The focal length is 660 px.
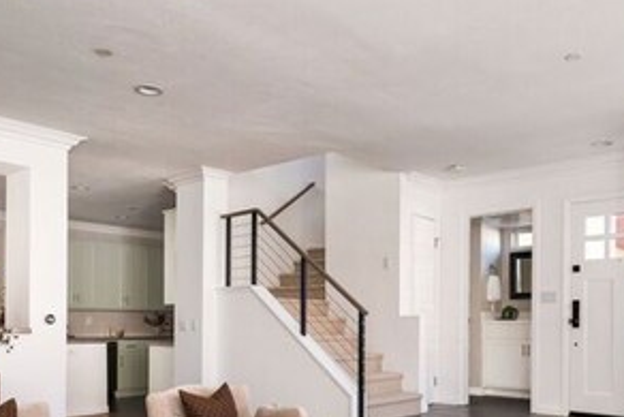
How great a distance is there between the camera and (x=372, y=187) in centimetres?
678

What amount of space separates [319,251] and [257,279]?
37.1 inches

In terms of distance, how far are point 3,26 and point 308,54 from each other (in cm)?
161

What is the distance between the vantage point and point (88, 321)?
999 centimetres

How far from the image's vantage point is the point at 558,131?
532 centimetres

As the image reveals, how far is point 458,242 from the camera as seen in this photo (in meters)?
7.07

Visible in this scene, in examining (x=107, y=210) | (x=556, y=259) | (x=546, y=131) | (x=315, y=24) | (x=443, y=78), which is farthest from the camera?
(x=107, y=210)

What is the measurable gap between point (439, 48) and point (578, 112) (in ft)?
5.26

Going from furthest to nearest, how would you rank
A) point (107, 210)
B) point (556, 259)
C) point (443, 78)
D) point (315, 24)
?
point (107, 210)
point (556, 259)
point (443, 78)
point (315, 24)

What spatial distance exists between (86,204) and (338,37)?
5.93 metres

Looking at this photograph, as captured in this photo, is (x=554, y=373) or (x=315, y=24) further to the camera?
(x=554, y=373)

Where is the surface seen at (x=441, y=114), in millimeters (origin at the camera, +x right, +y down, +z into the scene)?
(969, -675, 4973)

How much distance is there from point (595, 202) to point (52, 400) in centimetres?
511

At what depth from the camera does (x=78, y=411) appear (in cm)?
782

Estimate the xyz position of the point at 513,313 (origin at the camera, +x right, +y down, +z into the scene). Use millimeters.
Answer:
(2372, 1236, 7499)

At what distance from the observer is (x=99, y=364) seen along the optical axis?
26.5ft

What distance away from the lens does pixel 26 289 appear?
533 cm

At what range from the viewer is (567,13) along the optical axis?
336cm

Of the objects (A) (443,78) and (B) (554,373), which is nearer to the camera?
(A) (443,78)

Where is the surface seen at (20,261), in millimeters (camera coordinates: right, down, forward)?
(-2334, 455, 5430)

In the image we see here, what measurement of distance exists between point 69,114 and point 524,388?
17.8 ft

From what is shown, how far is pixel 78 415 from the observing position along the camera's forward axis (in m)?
7.76

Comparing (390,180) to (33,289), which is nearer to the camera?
(33,289)
